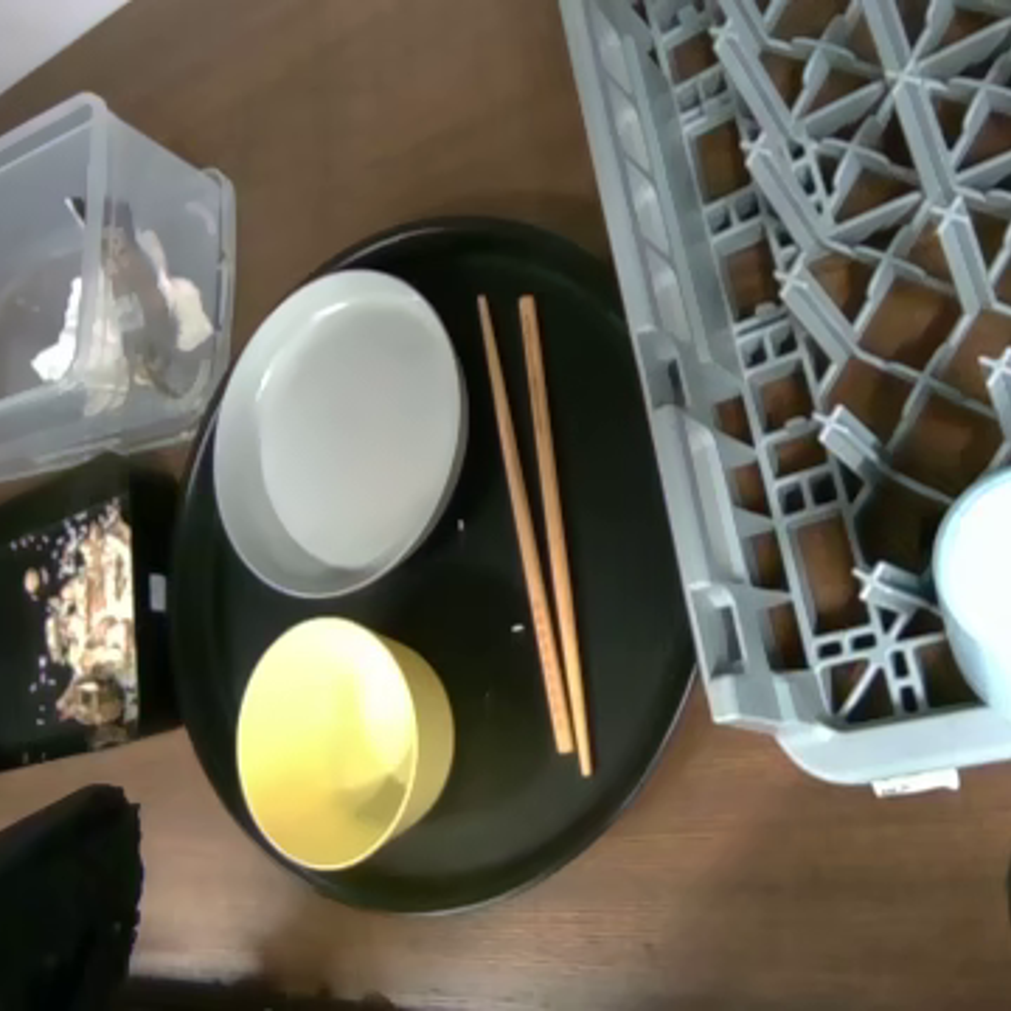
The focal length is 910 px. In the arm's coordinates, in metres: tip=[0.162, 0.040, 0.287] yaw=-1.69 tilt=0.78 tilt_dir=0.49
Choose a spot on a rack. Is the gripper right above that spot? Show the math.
Rack: pixel (860, 338)
Going straight down, the gripper lands at: (941, 721)
Gap right in the picture ≈ -0.026 m
Gap up in the picture ≈ 0.155 m
Picture right, in the arm's axes = (cos(yaw), sin(yaw)) = (cos(-1.69), sin(-1.69)) = (-0.119, -0.993)
Picture up, in the arm's axes = (-sin(yaw), cos(yaw)) = (0.993, -0.119)
Move = gap right * picture right + gap up * picture up = -0.026 * (-0.119, -0.993) + 0.155 * (0.993, -0.119) = (0.157, 0.007) m
Goal = tip + move = (0.162, 0.040) + (0.157, 0.007) = (0.319, 0.047) m
Distance to move = sqrt(0.157^2 + 0.007^2) = 0.157 m
Lined up (within 0.02 m)? 0.157 >= 0.02, so no
